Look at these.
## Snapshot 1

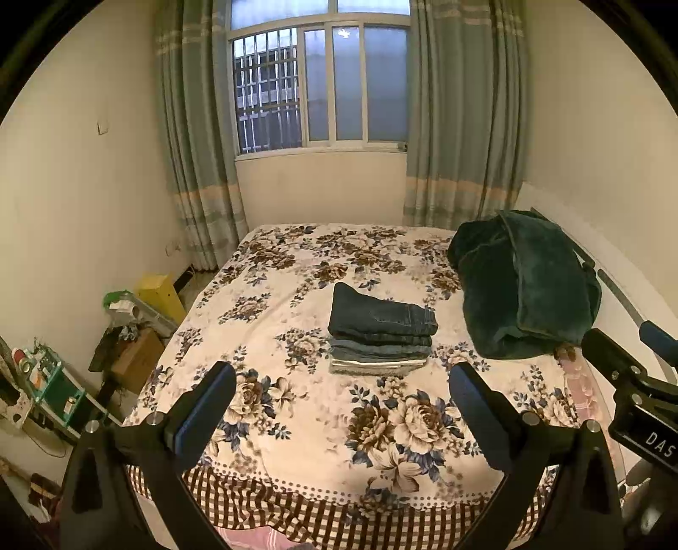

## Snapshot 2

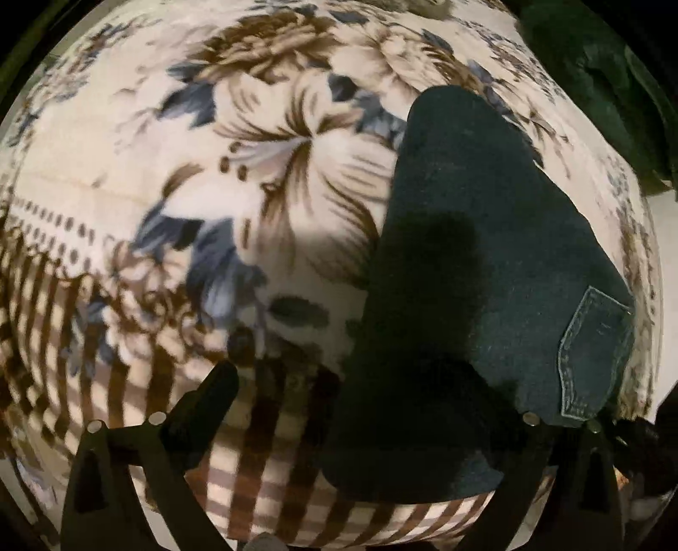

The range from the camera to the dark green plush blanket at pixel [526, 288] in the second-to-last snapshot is 74 centimetres.
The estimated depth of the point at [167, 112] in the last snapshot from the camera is 12 centimetres.
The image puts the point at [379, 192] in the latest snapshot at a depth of 14 centimetres.
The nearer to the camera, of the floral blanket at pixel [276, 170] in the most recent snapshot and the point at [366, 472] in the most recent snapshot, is the point at [366, 472] in the most recent snapshot.
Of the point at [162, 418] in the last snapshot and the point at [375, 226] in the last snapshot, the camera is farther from the point at [375, 226] in the last snapshot.
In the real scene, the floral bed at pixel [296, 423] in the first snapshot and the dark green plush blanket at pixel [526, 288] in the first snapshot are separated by 88 centimetres, point to point.
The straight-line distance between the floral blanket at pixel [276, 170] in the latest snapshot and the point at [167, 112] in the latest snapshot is 11 centimetres.
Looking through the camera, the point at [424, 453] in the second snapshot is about 11 centimetres away.
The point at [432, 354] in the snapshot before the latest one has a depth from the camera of 88 centimetres.
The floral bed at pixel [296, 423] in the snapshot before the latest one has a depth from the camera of 67 centimetres.
